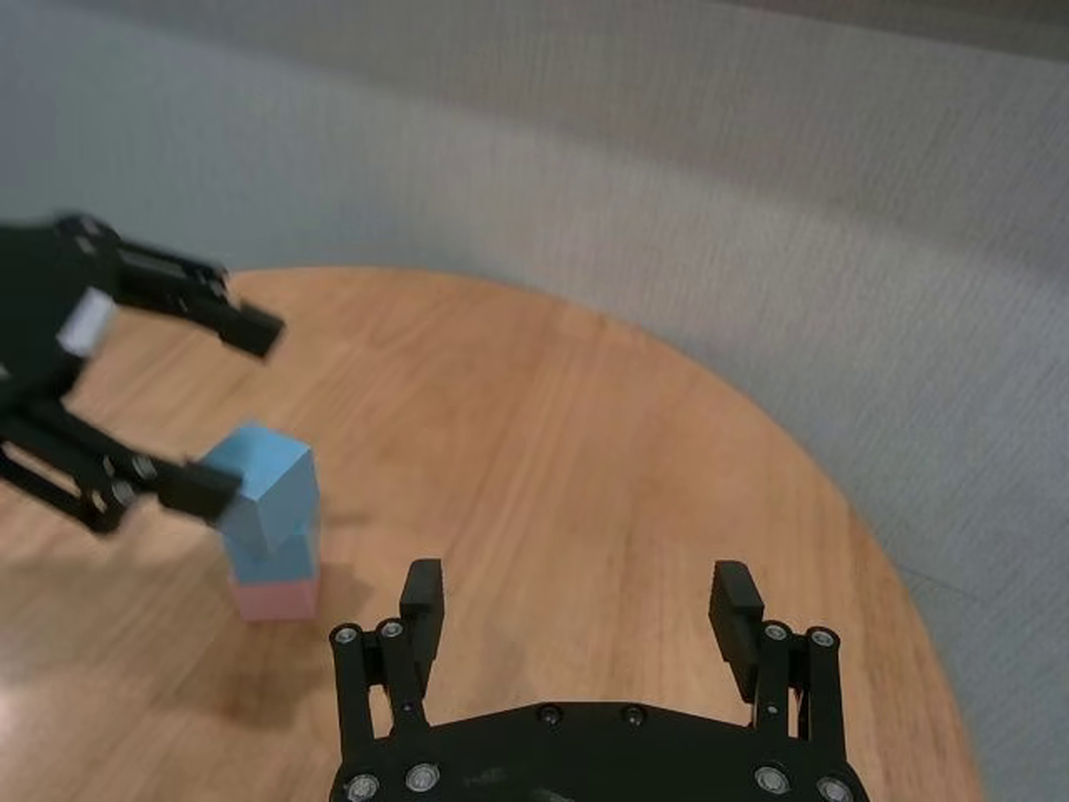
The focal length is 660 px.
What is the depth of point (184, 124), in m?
0.61
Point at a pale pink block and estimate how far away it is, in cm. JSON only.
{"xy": [264, 600], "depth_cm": 27.1}
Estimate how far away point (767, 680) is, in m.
0.13
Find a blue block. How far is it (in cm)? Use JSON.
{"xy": [276, 502], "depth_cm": 22.9}
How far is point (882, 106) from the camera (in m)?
0.33
